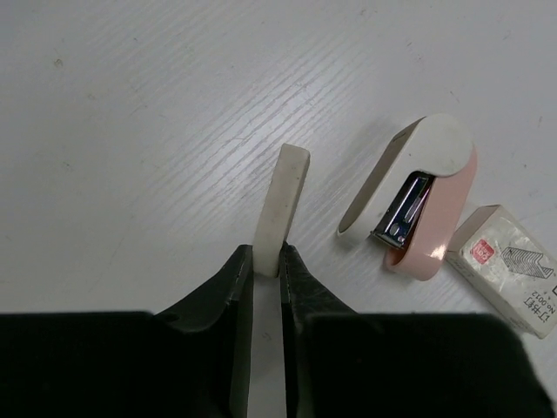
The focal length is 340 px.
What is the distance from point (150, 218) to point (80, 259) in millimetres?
36

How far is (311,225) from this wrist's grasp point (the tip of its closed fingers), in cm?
2.4

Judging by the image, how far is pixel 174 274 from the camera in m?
0.152

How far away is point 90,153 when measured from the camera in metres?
0.153

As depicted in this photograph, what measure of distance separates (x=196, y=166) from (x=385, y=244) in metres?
0.095

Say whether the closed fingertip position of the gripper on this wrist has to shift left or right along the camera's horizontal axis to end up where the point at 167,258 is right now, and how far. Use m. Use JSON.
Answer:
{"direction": "left", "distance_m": 0.045}

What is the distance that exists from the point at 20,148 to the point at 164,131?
0.210 ft

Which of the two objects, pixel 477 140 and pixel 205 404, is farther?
pixel 477 140

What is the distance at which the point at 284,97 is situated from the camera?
0.159 meters

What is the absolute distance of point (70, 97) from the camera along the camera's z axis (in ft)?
0.503

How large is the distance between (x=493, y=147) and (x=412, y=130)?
0.190 feet

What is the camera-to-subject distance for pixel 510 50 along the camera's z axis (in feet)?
0.550

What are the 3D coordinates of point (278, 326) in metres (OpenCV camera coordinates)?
(-0.001, 0.051, 0.154)

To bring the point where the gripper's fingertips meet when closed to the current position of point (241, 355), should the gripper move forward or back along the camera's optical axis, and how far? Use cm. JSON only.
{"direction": "back", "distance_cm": 5.4}

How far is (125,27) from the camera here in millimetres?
156

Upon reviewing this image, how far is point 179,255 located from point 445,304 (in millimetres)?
125

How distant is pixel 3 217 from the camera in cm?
14.9

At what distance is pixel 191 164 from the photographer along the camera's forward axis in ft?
0.509

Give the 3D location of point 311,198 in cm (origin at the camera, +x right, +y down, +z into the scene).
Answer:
(1.4, -0.7, 15.7)

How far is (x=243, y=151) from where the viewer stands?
0.157m

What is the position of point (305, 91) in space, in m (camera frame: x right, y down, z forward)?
(0.012, -0.057, 0.160)

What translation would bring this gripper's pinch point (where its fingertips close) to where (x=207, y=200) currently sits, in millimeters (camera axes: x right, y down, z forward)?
(-27, -22, 5)

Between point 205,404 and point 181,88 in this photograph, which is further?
point 181,88

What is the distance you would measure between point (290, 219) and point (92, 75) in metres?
0.112

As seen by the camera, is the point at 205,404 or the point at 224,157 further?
the point at 224,157
